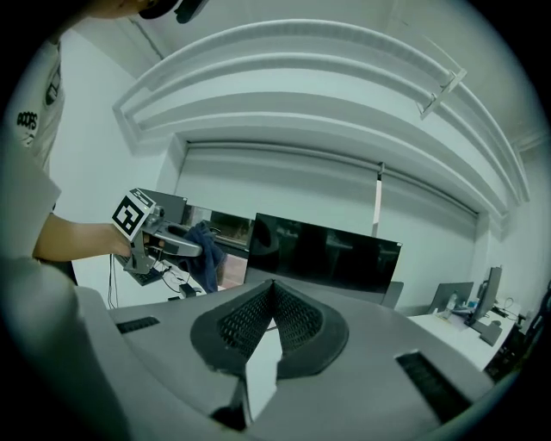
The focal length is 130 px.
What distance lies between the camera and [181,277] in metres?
0.645

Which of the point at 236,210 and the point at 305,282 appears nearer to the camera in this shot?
the point at 305,282

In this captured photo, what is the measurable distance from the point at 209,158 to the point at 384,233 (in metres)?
1.585

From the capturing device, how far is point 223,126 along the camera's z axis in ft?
2.687

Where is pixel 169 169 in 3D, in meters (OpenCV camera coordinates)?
(-0.993, -0.464, 0.995)

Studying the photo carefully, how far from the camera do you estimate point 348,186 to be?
86.3 centimetres

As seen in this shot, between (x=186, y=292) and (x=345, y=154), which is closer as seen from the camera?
(x=186, y=292)

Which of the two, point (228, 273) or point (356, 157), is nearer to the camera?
point (356, 157)

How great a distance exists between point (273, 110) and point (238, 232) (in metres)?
1.001

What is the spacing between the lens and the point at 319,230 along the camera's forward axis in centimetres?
47.2

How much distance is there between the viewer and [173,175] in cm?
105.5

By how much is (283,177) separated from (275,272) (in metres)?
0.688

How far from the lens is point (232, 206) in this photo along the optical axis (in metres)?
0.987

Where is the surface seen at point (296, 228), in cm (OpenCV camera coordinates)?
(8.7, 4.1, 48.7)

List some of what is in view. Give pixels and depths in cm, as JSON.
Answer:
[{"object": "monitor", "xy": [331, 254], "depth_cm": 46.1}, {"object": "cloth", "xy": [205, 247], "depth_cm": 24.3}]

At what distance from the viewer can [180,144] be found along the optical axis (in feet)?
3.347

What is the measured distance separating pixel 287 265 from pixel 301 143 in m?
0.852

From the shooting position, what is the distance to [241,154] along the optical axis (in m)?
1.011
